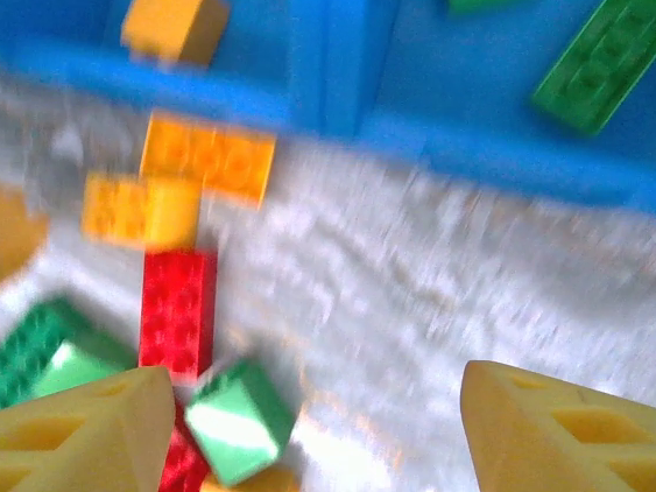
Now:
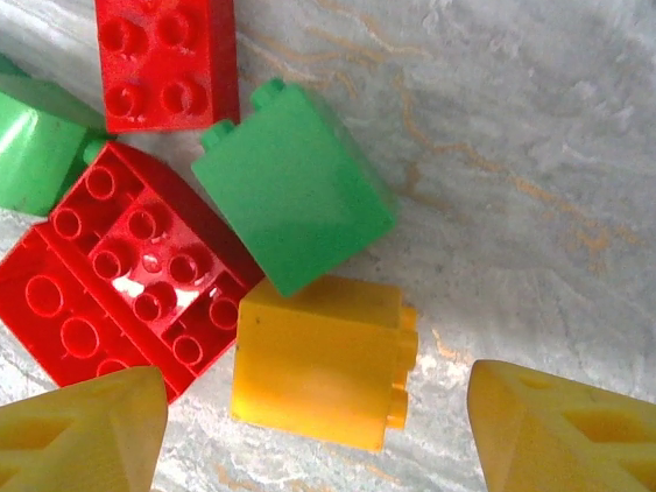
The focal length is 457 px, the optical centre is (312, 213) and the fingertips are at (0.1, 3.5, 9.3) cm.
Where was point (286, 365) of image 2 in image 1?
out of view
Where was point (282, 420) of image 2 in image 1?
out of view
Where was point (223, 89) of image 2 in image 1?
[203, 357]
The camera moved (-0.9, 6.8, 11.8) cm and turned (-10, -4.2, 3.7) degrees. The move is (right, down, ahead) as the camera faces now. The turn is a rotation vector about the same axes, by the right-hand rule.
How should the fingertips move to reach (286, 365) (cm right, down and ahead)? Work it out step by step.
Match in image 1: out of view, so can't triangulate
Depth ≈ 10.7 cm
Right of the camera = (x - centre x) × depth / focal length = (286 - 312) × 10.7 / 457 = -0.6 cm
Down from the camera = (y - centre y) × depth / focal length = (365 - 213) × 10.7 / 457 = 3.6 cm
From the fingertips = (right, down, depth) - fingertips = (-0.6, 3.6, 10.7) - (0.1, 3.5, 9.3) = (-0.7, 0.1, 1.4) cm
Between the fingers? maybe
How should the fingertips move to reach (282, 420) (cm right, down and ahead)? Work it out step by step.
Match in image 1: out of view, so can't triangulate
Depth ≈ 10.9 cm
Right of the camera = (x - centre x) × depth / focal length = (282 - 312) × 10.9 / 457 = -0.7 cm
Down from the camera = (y - centre y) × depth / focal length = (420 - 213) × 10.9 / 457 = 4.9 cm
From the fingertips = (right, down, depth) - fingertips = (-0.7, 4.9, 10.9) - (0.1, 3.5, 9.3) = (-0.8, 1.4, 1.6) cm
Between the fingers? no
